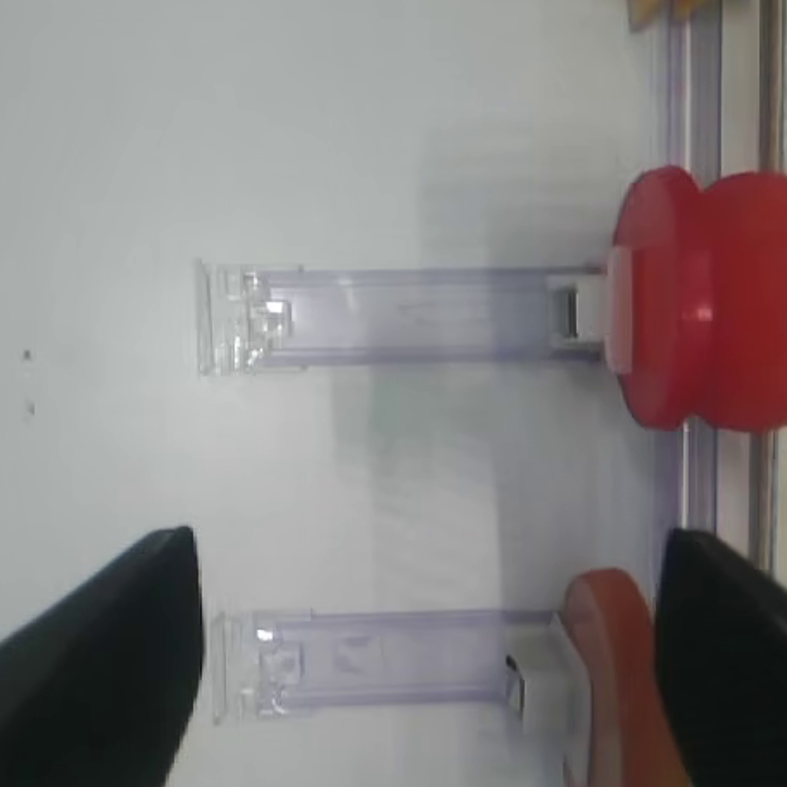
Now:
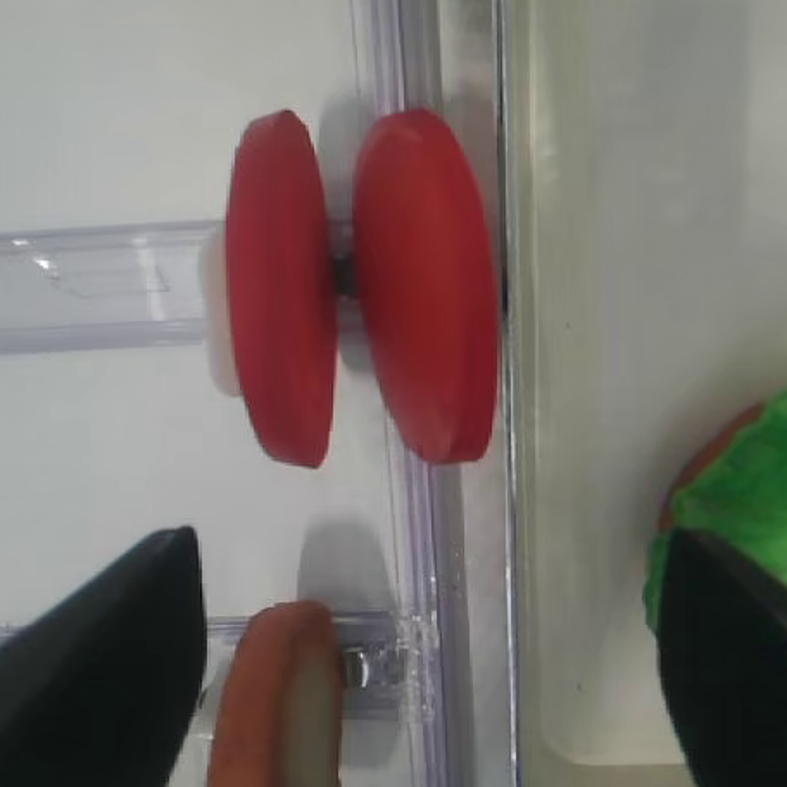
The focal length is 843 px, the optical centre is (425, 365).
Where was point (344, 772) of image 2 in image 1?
hidden
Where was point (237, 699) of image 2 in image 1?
[617, 612]
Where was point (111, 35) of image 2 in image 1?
[473, 128]
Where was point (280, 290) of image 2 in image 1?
[702, 276]
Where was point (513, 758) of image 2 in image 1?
hidden
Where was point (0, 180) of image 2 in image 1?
[373, 229]
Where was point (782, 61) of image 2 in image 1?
out of view
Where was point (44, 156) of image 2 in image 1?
[409, 213]
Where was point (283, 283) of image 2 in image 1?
[701, 272]
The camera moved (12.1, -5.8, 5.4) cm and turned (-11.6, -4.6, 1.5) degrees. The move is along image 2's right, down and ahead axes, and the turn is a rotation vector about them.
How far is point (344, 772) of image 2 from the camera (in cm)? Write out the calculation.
Same point in image 1: hidden, so can't triangulate
Depth ≈ 29.1 cm
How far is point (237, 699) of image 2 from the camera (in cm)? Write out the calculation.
Same point in image 1: (617, 612)
Lens distortion: small
Corrected for the turn = (617, 612) rotated by (11.6, 4.6, -1.5) degrees = (685, 432)
Shift in x = 685 − 237 = 448 px
Pixels from centre = 685 − 425 = 260 px
Depth = (focal length × move right − pixels from centre × move ahead) ÷ shift = (843 × 12.1 − 260 × 5.4) ÷ 448 = (10200.3 − 1404) ÷ 448 = 8796.3 ÷ 448 = 19.6 cm
